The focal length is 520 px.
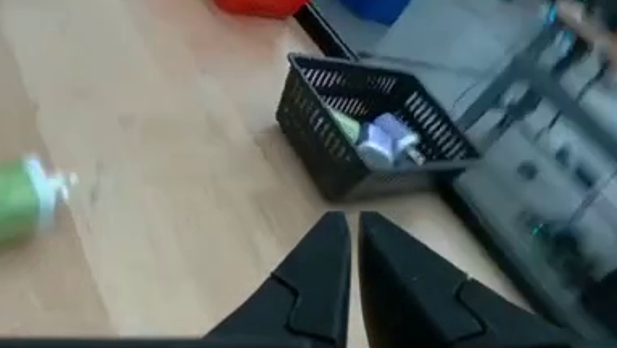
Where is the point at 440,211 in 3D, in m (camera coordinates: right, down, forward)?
(0.107, 0.030, 0.431)

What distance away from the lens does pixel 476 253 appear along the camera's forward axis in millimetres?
415

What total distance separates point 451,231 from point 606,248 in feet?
6.977

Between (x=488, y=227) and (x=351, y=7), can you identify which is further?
(x=351, y=7)

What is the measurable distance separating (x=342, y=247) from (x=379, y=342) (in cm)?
1.8

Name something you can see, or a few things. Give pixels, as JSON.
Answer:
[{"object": "black mesh tray", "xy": [371, 147]}]

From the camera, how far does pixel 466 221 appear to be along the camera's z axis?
1.415 feet

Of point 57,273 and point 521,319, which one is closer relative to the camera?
point 521,319

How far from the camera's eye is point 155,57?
0.369 meters

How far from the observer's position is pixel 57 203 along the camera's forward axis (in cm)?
24.9

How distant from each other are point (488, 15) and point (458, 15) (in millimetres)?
324

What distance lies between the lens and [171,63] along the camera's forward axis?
0.375 metres

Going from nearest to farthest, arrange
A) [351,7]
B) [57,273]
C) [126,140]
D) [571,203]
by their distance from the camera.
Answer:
[57,273] → [126,140] → [571,203] → [351,7]

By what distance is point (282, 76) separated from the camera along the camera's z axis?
450 millimetres

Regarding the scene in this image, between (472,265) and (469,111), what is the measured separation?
7.525 ft

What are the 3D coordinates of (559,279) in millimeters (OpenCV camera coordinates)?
(1029, 430, 2177)

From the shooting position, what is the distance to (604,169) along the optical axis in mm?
2259

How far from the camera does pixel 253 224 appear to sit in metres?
0.310
